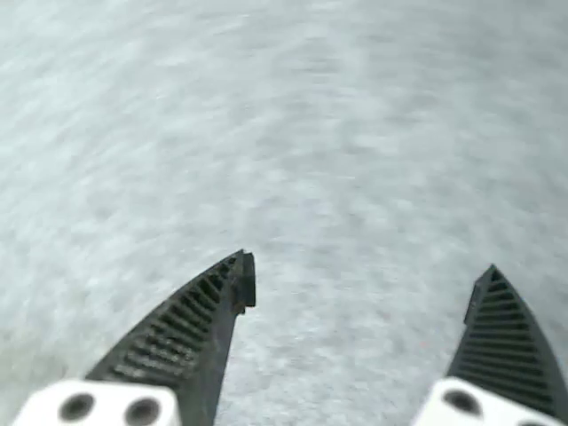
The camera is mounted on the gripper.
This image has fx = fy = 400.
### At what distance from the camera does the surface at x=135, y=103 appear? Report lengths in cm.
Close to 28 cm.

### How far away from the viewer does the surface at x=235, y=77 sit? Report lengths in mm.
Roughly 261 mm.

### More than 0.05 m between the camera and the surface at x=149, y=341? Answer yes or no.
yes

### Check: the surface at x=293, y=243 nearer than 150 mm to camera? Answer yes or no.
no

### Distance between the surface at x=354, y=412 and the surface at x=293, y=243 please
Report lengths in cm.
Somewhere around 12 cm.

